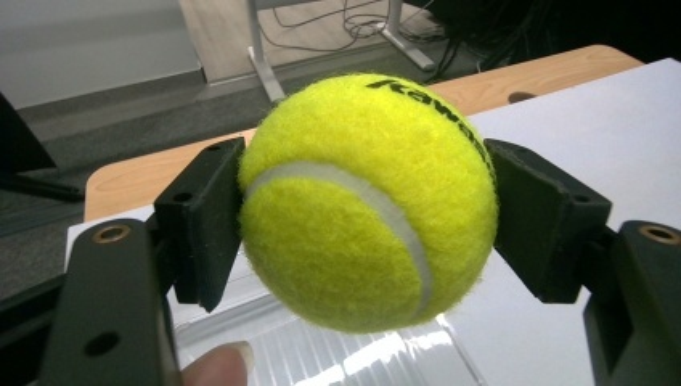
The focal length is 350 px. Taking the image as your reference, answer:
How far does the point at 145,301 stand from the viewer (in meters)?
0.057

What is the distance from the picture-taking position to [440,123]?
84 millimetres

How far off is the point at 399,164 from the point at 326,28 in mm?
2296

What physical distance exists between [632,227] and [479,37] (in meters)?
2.026

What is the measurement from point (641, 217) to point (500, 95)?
0.240m

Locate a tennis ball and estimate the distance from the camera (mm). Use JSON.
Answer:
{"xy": [370, 200], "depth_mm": 77}

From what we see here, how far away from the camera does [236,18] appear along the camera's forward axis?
7.176 ft

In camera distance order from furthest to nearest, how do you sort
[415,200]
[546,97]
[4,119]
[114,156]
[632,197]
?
1. [114,156]
2. [4,119]
3. [546,97]
4. [632,197]
5. [415,200]

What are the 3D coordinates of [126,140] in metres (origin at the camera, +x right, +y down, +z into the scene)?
(-0.879, -0.216, 1.419)

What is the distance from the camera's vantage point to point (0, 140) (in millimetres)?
981

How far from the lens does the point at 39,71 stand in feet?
4.598

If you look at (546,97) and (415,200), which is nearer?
(415,200)

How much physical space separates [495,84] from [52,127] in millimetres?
1724

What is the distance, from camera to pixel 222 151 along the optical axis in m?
0.098

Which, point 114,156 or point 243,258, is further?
point 114,156

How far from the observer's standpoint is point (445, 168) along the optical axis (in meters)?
0.080

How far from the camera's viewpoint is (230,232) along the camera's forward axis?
0.307ft

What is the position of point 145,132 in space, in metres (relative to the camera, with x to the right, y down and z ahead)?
(-0.818, -0.254, 1.452)
